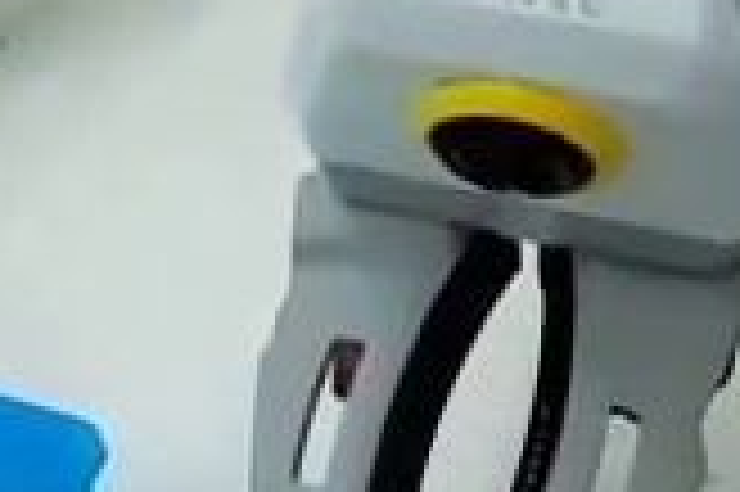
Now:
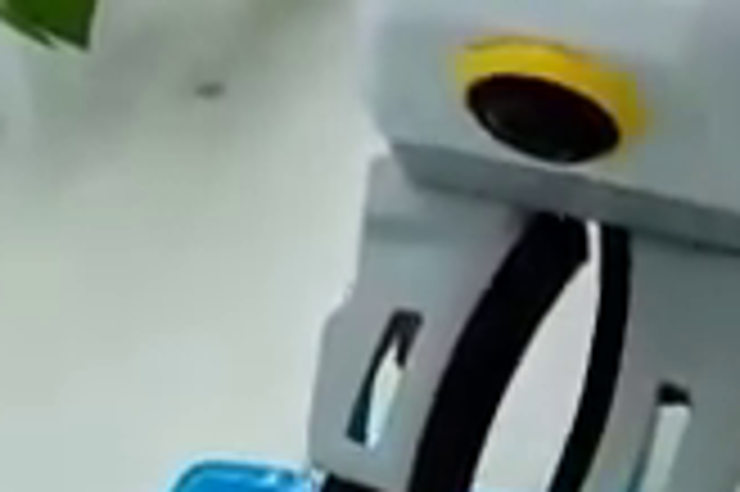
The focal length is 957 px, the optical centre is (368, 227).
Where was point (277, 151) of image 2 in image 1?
[25, 104]
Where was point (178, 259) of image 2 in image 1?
out of view
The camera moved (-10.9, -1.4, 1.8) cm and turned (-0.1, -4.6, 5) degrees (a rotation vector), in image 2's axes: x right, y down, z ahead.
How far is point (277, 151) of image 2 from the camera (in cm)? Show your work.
In image 1: (25, 104)
Lens distortion: too large to triangulate
Estimated depth ≈ 51.2 cm
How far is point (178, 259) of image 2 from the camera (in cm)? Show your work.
In image 1: out of view, so can't triangulate
Estimated depth ≈ 44.0 cm
